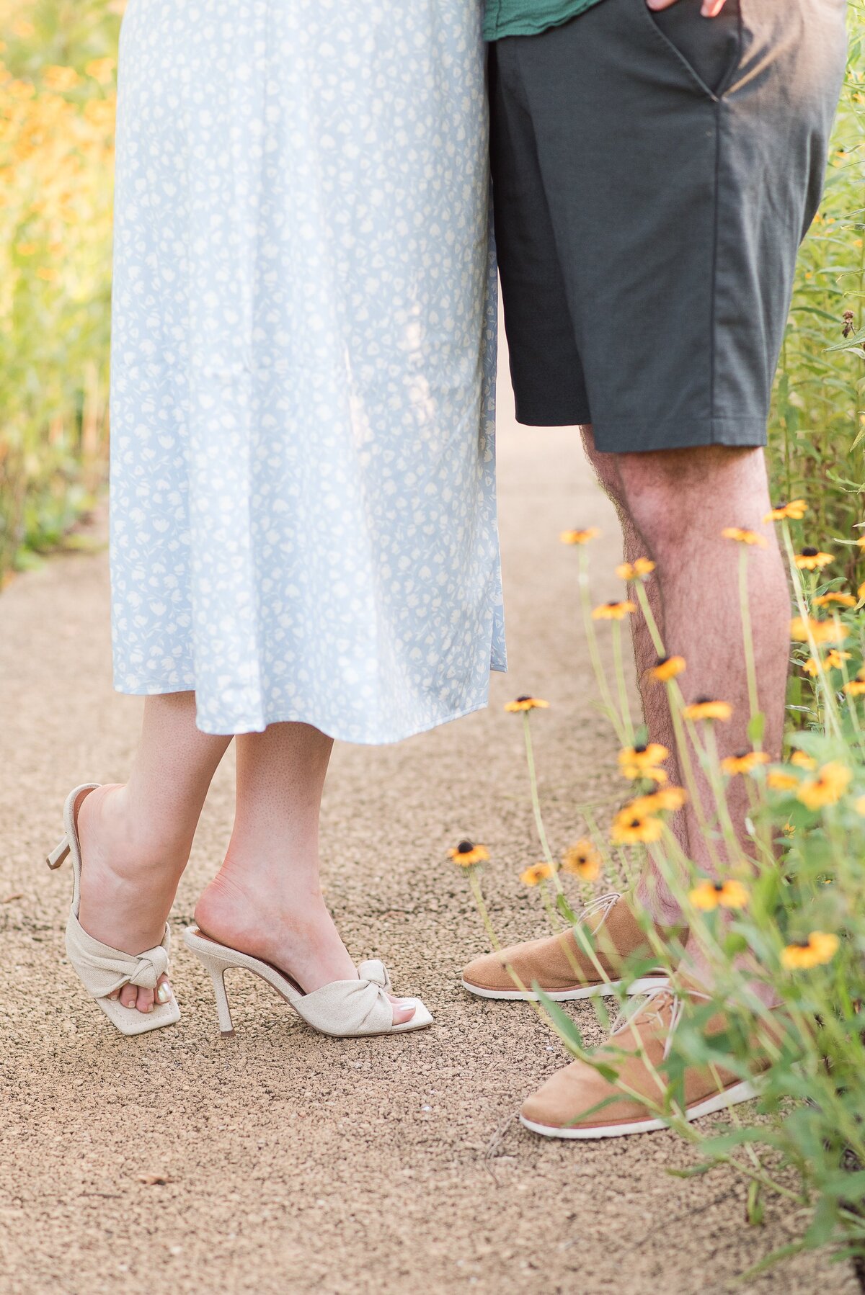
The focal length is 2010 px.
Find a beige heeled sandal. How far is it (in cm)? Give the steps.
Pixel: (107, 959)
Edges: (68, 798), (143, 1033)
Apparent size = √((143 - 68)² + (1033 - 798)²) = 247 px
Physical size ≈ 23.8 cm
Distance from the camera = focal length × physical size / apparent size = 2010 × 23.8 / 247 = 193.7 cm
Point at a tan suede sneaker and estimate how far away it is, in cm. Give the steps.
Pixel: (639, 1072)
Edges: (520, 1119), (756, 1038)
Apparent size = √((756 - 520)² + (1119 - 1038)²) = 250 px
Physical size ≈ 21.3 cm
Distance from the camera = focal length × physical size / apparent size = 2010 × 21.3 / 250 = 171.3 cm
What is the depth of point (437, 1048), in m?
1.905
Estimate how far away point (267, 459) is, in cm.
176.7
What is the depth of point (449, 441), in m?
1.859
